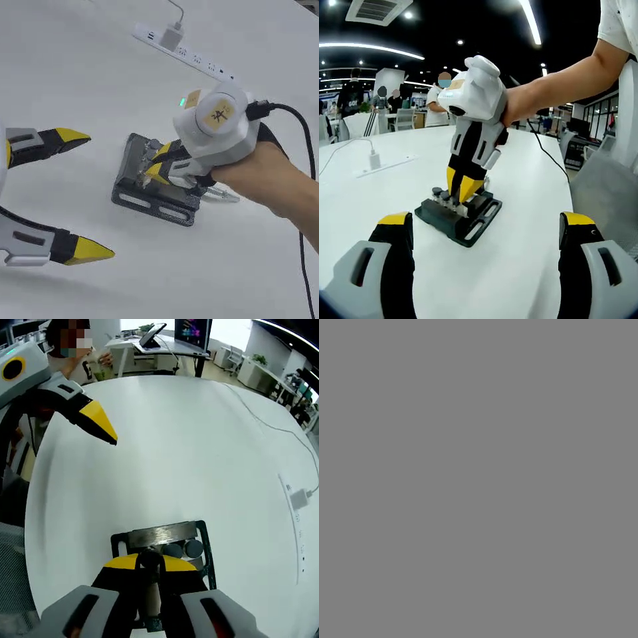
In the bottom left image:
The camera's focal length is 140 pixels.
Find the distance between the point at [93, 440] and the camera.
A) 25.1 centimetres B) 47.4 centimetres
A
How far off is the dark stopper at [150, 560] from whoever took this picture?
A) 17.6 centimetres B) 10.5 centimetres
B
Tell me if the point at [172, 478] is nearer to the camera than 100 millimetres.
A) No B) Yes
A
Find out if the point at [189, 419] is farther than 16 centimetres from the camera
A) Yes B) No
A
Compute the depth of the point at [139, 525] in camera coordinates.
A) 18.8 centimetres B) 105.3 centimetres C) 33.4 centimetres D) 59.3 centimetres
A
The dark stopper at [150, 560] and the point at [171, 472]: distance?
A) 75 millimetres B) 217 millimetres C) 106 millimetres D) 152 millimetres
D
